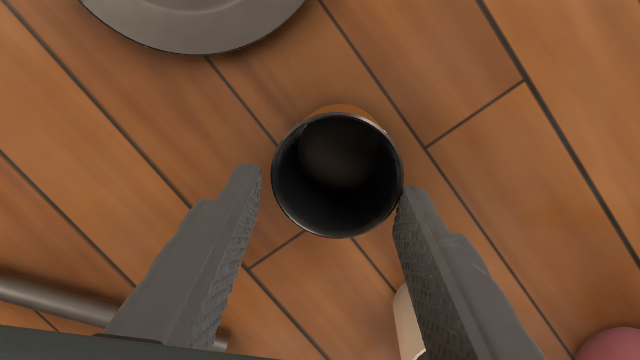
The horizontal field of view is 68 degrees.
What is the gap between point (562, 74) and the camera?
23.3 cm

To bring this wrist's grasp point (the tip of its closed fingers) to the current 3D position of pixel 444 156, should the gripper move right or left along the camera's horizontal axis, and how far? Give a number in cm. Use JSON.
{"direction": "right", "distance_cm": 6.1}

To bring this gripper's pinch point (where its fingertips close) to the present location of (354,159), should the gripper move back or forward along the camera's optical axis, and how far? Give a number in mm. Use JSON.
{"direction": "forward", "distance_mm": 31}

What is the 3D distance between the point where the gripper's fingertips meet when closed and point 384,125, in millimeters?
59

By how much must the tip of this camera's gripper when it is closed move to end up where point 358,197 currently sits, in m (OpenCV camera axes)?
(0.015, -0.001, 0.026)

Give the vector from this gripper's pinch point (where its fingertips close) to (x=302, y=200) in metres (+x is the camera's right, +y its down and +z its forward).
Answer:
(-0.012, 0.000, 0.015)

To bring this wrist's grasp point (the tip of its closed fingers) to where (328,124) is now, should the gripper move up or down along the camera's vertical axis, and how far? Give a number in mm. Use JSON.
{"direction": "up", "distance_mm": 36}

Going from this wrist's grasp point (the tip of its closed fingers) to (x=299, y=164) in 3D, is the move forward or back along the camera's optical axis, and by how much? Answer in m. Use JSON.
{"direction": "forward", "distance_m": 0.033}

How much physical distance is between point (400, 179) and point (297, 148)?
0.063 meters

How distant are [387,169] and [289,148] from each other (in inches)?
1.83

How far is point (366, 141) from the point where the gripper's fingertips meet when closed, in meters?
0.044

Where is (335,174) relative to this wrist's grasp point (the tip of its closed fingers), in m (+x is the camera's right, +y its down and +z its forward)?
(0.004, -0.012, 0.034)

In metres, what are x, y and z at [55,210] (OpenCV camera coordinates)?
(-0.146, 0.017, 0.262)

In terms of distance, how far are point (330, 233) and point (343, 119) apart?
59 millimetres

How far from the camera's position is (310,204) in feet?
0.738

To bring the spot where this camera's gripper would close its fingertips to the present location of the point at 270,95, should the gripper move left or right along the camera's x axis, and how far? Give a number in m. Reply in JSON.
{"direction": "left", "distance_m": 0.029}

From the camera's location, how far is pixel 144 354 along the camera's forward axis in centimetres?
7.3

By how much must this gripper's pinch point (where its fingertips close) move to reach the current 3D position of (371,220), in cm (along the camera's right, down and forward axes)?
(1.9, 0.9, 0.0)

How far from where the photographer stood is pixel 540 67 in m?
0.232

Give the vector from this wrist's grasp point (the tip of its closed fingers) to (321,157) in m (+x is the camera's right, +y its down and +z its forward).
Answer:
(-0.003, -0.020, 0.031)
